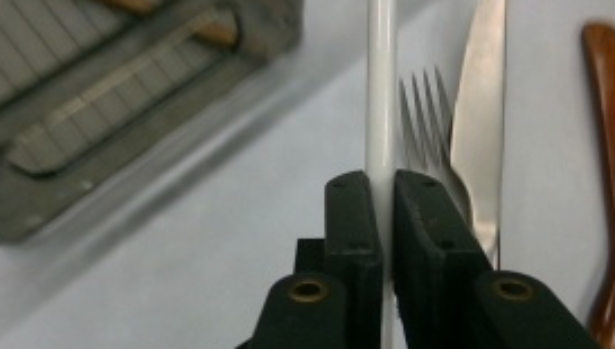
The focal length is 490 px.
The depth at the long white chopstick at 381,43 is 3.4 in.
Measured from the camera, the closer of the spot at pixel 411,264 and the spot at pixel 174,190 is the spot at pixel 411,264.
Straight-line distance, the long white chopstick at 381,43 to the spot at pixel 212,129: 5.2 in.
The Euclidean distance from the spot at pixel 411,264 to the spot at pixel 174,190 measures 5.5 in.
The z-distance from the camera to the spot at pixel 505,239 is 7.7 in.
The distance between the lens and the spot at pixel 343,192 is 3.5 in.
